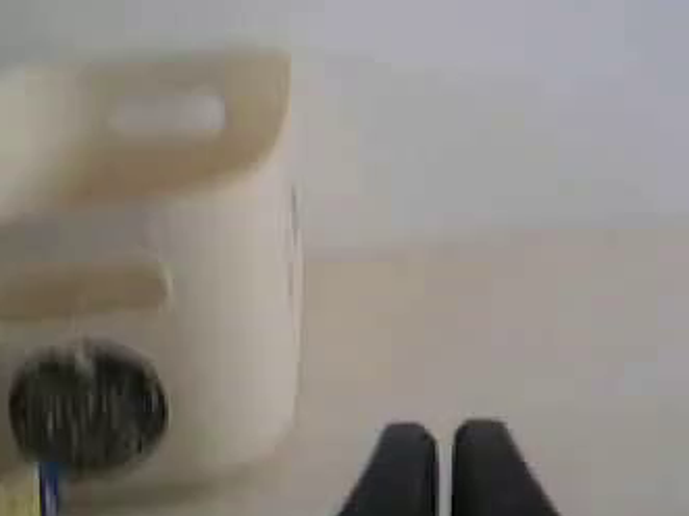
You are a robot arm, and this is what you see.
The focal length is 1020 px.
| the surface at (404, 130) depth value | 26.3 inches |
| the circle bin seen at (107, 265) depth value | 17.0 inches |
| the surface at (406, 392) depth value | 21.7 inches |
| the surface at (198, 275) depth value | 17.4 inches |
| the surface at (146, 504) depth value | 19.4 inches |
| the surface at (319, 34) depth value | 25.2 inches |
